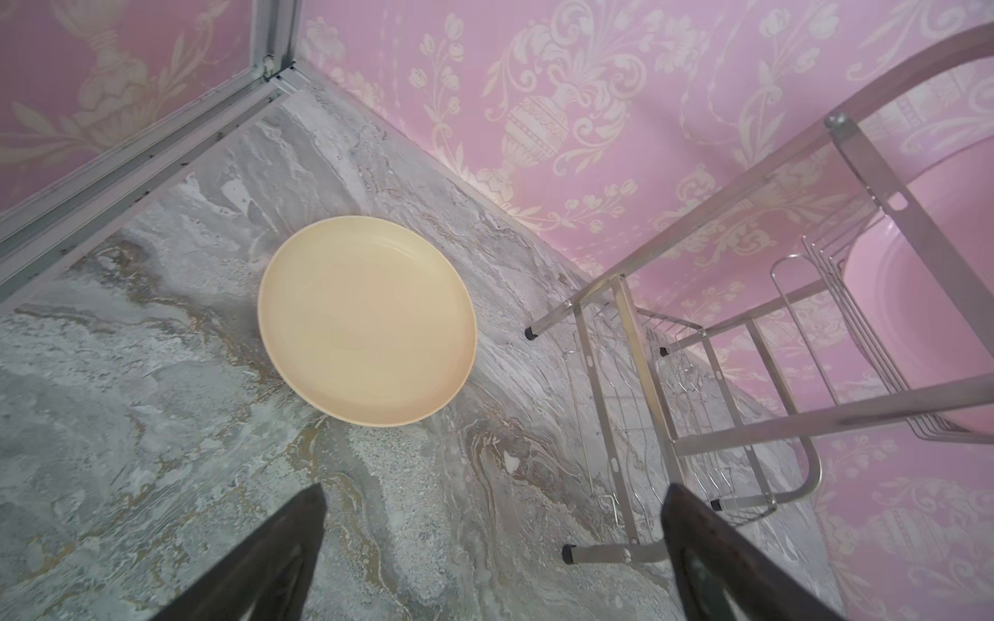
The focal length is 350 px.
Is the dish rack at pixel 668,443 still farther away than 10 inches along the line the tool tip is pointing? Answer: no
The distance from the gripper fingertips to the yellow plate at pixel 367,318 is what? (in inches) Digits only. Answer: 10.9
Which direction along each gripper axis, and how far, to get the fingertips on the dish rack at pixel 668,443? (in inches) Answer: right by 5.6, down by 5.2 and forward by 5.5
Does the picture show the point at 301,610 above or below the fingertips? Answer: below
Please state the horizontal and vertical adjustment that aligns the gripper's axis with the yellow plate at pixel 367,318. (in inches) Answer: left by 4.7 and down by 3.0
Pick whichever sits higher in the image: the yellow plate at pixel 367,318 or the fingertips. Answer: the yellow plate at pixel 367,318
